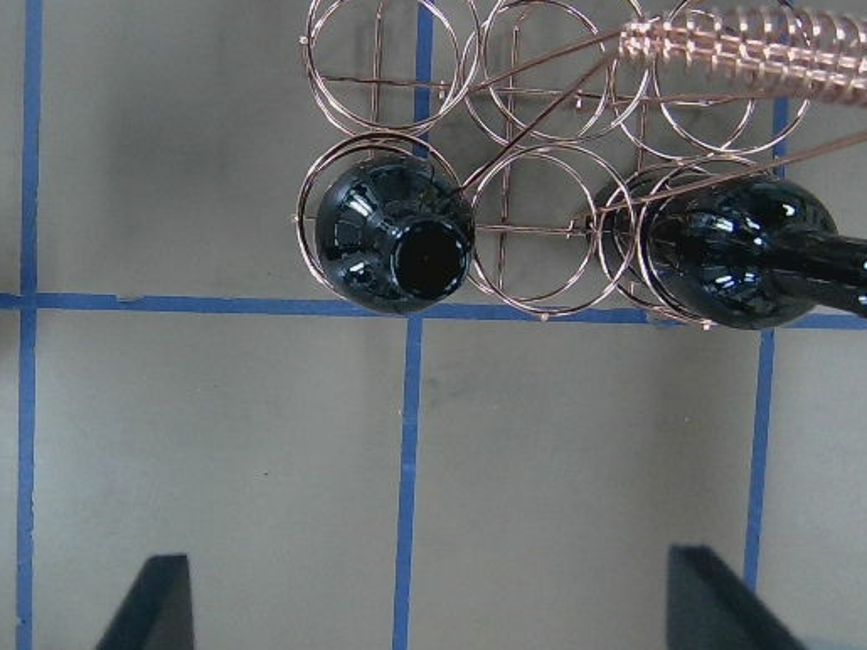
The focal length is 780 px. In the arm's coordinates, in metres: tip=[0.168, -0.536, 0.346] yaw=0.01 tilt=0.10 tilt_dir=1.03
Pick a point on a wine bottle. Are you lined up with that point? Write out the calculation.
Wine bottle: at (386, 275)
Spot straight below the gripper: (358, 368)
Error right in the picture ≈ 0.001 m
Error up in the picture ≈ 0.059 m
Picture right, in the arm's axes = (cos(yaw), sin(yaw)) = (cos(0.01), sin(0.01)) = (1.000, 0.010)
Picture up, in the arm's axes = (-sin(yaw), cos(yaw)) = (-0.010, 1.000)
Move = error right · picture right + error up · picture up = 0.001 · (1.000, 0.010) + 0.059 · (-0.010, 1.000) = (0.000, 0.059) m
Target = tip + move = (0.168, -0.536) + (0.000, 0.059) = (0.168, -0.477) m
Length of the move = √(0.000² + 0.059²) = 0.059 m
Lined up (within 0.02 m)? 0.059 ≥ 0.02, so no
